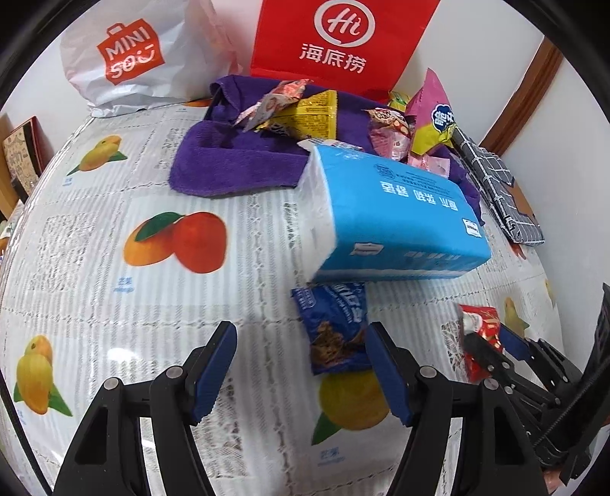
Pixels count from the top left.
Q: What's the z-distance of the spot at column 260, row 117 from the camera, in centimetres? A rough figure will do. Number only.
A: 16
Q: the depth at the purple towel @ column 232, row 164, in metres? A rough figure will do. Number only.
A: 0.16
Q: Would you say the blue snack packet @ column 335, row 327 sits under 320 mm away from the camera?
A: yes
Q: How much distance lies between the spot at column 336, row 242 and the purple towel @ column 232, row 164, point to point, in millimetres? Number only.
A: 103
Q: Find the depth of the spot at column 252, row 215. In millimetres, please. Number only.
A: 179
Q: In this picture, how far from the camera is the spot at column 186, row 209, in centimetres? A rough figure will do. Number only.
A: 17
